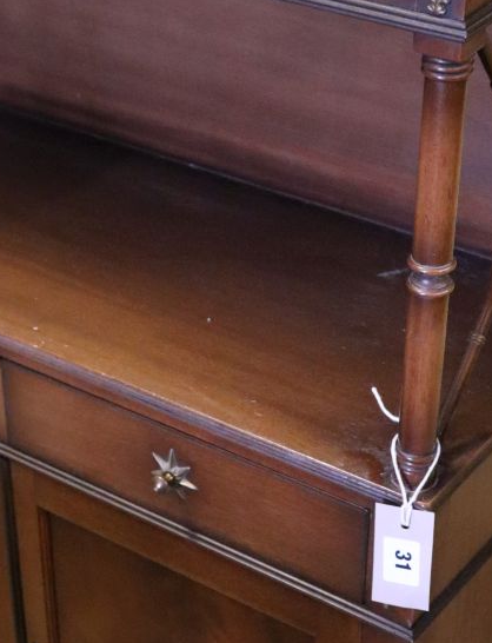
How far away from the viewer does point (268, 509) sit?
1.44m

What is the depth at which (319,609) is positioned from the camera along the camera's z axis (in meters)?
1.46

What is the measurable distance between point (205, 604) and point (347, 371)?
0.29 m

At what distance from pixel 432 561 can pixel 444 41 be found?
18.4 inches

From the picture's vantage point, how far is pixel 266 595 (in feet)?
4.90

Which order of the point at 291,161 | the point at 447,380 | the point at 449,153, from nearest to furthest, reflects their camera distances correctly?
the point at 449,153
the point at 447,380
the point at 291,161

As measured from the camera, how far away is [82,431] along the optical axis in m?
1.55

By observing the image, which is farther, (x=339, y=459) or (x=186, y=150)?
(x=186, y=150)

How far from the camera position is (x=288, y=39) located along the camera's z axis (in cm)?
169

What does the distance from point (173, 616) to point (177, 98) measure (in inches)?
23.5

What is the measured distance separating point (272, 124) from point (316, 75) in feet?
0.28

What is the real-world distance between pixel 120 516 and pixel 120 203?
15.3 inches

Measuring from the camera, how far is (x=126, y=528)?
5.17 ft

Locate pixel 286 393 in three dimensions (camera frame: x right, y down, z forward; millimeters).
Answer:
(38, 68, 1462)

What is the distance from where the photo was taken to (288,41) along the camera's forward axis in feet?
5.55

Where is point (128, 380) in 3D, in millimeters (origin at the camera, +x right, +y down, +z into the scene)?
(-112, 57, 1486)

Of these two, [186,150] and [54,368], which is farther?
[186,150]

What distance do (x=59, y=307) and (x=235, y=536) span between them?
31 cm

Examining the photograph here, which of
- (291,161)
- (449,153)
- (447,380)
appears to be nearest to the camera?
(449,153)

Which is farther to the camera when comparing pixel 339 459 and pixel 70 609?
pixel 70 609

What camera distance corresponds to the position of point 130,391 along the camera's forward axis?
1478 mm

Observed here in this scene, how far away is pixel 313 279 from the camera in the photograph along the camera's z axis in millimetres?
1637

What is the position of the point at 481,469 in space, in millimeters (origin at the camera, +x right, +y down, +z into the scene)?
(213, 134, 1424)
